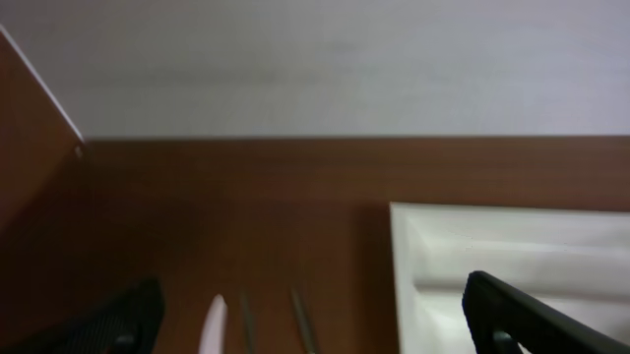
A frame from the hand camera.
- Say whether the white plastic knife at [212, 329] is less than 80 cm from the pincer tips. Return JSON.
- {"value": true}
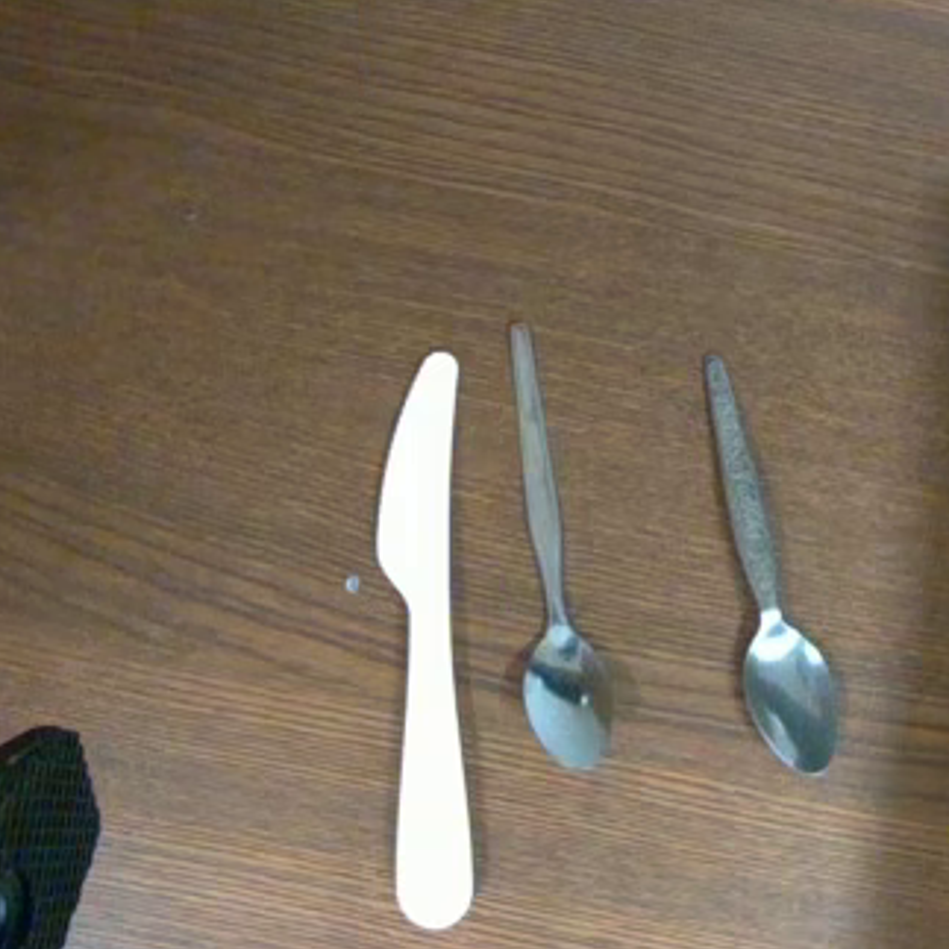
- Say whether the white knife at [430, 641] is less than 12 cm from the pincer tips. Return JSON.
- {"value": false}
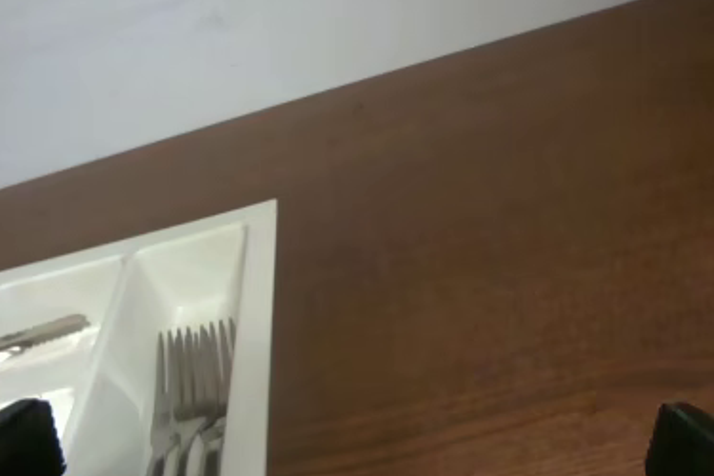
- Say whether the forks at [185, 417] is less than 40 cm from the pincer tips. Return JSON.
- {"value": true}
